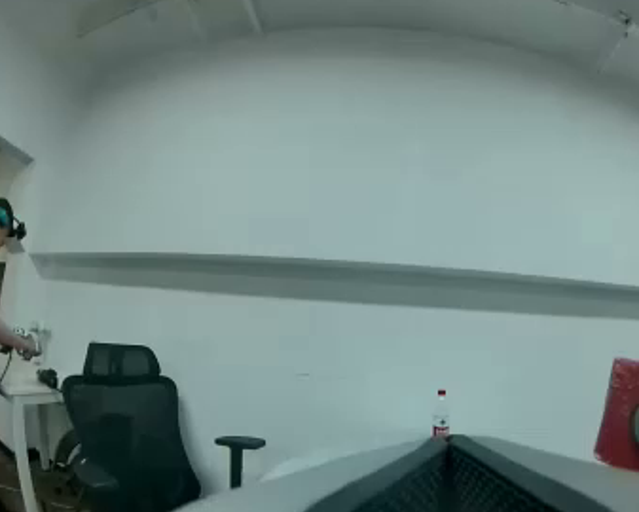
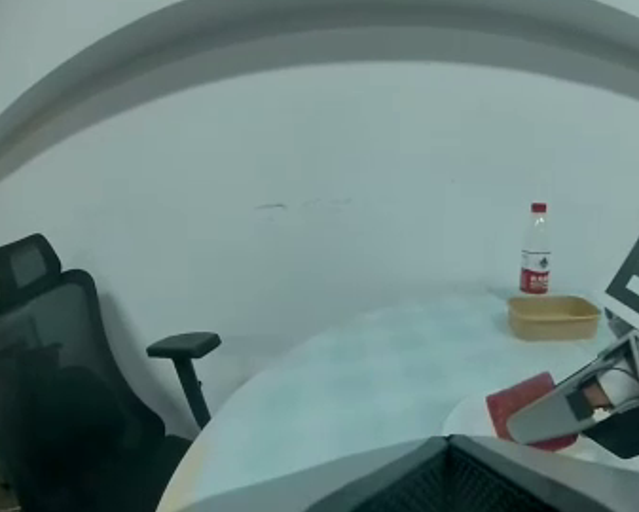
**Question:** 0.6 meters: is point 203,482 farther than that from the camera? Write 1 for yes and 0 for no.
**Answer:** 0

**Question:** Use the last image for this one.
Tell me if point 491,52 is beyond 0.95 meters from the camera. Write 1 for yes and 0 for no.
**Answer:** 0

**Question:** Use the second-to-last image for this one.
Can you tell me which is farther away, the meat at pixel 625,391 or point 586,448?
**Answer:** Point 586,448.

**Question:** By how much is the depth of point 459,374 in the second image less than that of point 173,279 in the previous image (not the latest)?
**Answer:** 1.32 meters.

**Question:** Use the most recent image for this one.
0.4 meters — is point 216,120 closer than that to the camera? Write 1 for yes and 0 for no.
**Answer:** 0

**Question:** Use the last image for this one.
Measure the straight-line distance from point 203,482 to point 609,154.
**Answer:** 1.09 meters.

